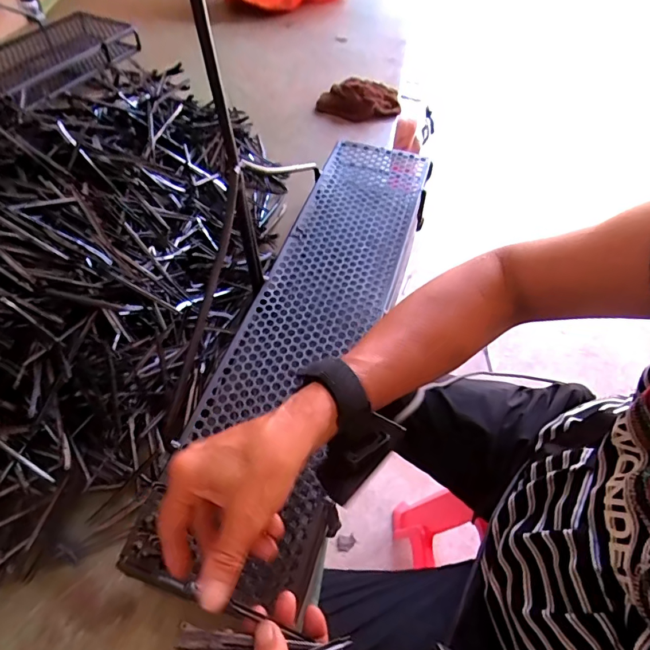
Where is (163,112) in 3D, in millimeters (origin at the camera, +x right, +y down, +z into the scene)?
(-206, -270, 558)

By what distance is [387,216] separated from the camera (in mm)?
562

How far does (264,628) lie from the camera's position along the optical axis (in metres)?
0.275

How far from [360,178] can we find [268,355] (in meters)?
0.295

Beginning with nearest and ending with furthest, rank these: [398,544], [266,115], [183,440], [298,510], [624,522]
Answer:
[624,522], [298,510], [183,440], [266,115], [398,544]

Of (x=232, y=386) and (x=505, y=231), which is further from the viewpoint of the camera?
(x=505, y=231)

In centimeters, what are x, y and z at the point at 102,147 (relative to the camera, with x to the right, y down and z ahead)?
(-24.5, -19.6, 48.5)

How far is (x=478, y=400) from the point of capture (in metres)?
0.554

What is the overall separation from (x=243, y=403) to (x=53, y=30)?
85.9cm

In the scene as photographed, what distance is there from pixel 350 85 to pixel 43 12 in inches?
29.04

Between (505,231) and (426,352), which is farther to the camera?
(505,231)

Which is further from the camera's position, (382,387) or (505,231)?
(505,231)

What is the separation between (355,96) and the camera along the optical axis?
0.792 meters

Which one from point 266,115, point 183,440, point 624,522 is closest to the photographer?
point 624,522

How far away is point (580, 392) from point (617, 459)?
246mm

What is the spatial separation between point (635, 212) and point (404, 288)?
109.6 centimetres

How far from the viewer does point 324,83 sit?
0.862 metres

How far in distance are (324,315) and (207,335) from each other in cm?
14.1

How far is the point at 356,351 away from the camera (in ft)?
1.025

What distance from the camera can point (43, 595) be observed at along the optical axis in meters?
0.388

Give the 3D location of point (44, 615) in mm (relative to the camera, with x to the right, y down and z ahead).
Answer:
(-243, 252, 381)

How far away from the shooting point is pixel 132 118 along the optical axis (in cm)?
53.8

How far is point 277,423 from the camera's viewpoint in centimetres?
27.6
